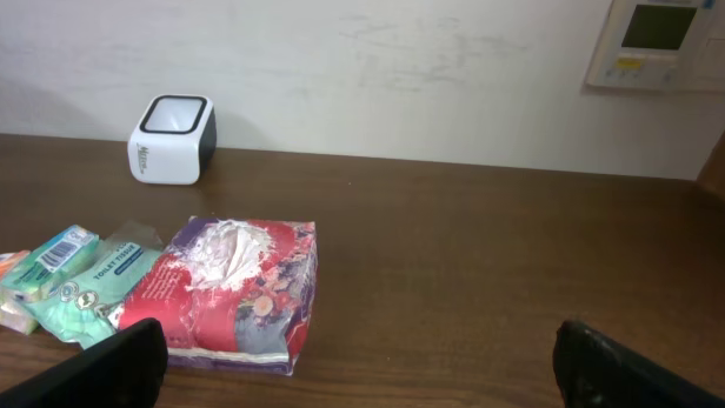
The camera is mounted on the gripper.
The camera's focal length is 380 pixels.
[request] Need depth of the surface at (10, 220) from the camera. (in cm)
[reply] The camera is 41.0 centimeters from the surface at (10, 220).
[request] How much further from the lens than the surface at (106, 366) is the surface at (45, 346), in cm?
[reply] By about 20.5 centimeters.
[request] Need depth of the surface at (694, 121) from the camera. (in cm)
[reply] It's 59.0 centimeters away.
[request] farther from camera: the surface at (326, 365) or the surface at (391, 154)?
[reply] the surface at (391, 154)
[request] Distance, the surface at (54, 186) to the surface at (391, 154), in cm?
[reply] Looks like 47.4 centimeters.
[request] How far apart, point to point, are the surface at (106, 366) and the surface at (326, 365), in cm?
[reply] Estimated: 23.1 centimeters.
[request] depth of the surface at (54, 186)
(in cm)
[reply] Roughly 48.0 centimeters from the viewpoint.
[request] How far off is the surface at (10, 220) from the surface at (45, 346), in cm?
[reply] About 22.1 centimeters.
